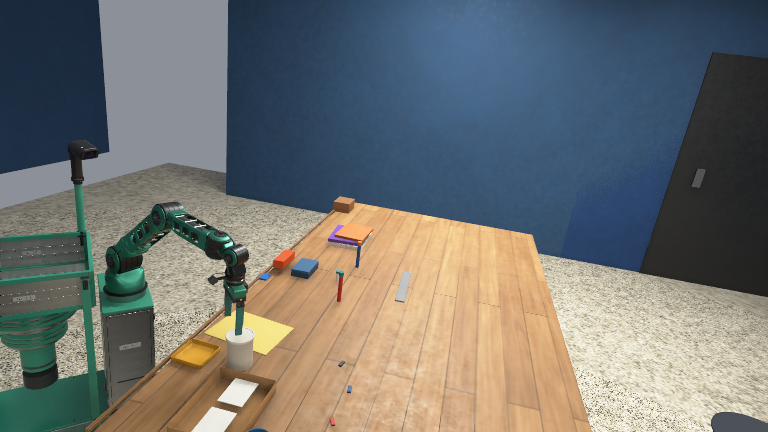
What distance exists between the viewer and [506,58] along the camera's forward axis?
494.2 centimetres

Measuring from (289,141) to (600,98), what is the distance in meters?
3.650

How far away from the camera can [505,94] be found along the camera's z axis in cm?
505.0

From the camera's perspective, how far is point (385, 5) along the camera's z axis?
16.540 ft

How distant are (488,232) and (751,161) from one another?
3317mm

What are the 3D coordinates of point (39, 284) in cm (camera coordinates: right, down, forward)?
(-134.9, 26.8, 177.1)

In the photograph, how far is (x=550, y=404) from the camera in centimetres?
172.4

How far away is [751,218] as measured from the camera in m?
4.878

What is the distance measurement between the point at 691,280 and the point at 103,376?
574.5 cm

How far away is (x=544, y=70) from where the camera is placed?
192.83 inches

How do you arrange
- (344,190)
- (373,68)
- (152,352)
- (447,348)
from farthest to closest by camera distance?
(344,190) > (373,68) > (152,352) > (447,348)

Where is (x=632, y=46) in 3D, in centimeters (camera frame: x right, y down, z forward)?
(256.1, -174.7, 466.2)

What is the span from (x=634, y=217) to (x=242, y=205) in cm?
472.3

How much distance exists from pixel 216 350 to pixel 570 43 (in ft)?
15.193

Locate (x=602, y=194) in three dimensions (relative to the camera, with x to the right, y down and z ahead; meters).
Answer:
(2.485, -0.244, 5.144)

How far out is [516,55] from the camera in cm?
491.2

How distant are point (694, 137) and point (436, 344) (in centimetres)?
433.6

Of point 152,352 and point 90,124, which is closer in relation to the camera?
point 152,352

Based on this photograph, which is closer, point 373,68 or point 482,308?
point 482,308

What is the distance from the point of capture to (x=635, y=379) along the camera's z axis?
10.823 ft

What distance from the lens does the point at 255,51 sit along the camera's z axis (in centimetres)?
549.8

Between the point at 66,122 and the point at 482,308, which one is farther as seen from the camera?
the point at 66,122

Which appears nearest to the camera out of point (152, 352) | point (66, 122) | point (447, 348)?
point (447, 348)
